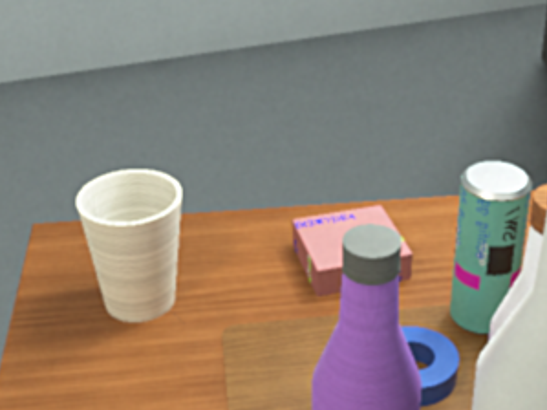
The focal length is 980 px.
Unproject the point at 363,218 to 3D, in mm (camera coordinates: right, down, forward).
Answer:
(80, 12, 881)

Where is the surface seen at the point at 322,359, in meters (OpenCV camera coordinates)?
(0.027, 0.083, 0.536)

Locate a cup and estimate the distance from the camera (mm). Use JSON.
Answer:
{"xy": [134, 248], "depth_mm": 763}

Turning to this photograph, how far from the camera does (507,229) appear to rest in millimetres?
724

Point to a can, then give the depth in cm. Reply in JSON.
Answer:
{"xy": [487, 242], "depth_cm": 73.1}

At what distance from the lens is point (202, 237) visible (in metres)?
0.91

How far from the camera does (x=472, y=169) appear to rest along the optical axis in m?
0.74

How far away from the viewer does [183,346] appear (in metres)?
0.79

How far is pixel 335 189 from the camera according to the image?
2601mm

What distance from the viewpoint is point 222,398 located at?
0.74 meters

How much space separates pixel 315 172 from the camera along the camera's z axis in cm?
267.5

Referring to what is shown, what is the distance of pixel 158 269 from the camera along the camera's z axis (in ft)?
2.58
